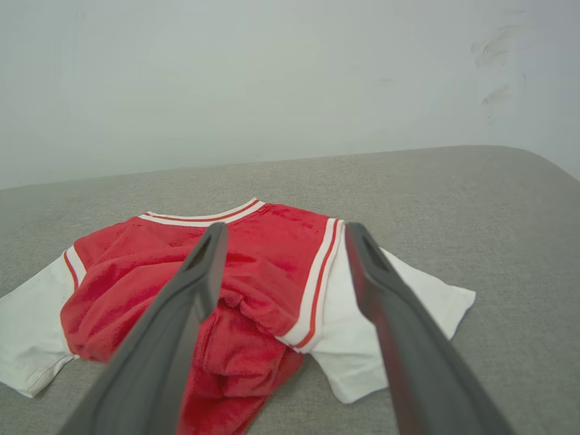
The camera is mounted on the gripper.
What's the straight distance from the garment at <261, 272> over to point <58, 261> (meters)?
0.252 m
What's the straight distance from point <310, 385> over to point <91, 231> (meters)?
0.319 m
What's the straight distance from point <212, 84> over to point <452, 116> (meters)?
0.474 m
What's the straight distance from point <411, 222> over to point <497, 269> (meters)?
0.087 m
